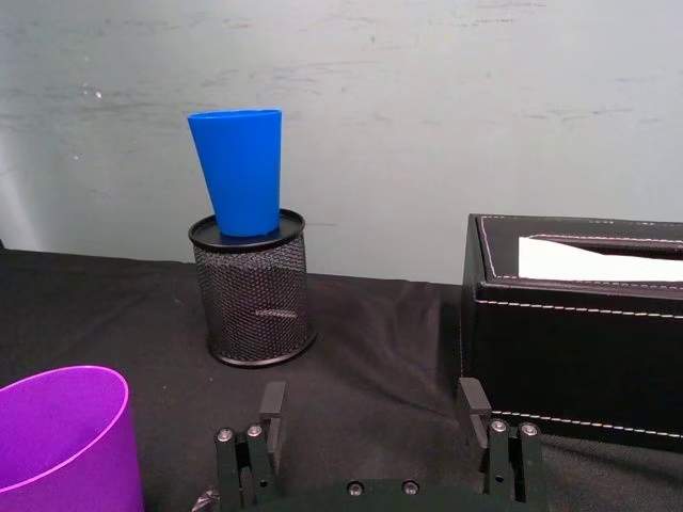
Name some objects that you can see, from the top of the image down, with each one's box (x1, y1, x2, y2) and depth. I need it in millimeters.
1. blue cup: [188, 110, 282, 237], 264 mm
2. black mesh pen holder: [189, 210, 315, 367], 284 mm
3. black tissue box: [460, 214, 683, 451], 215 mm

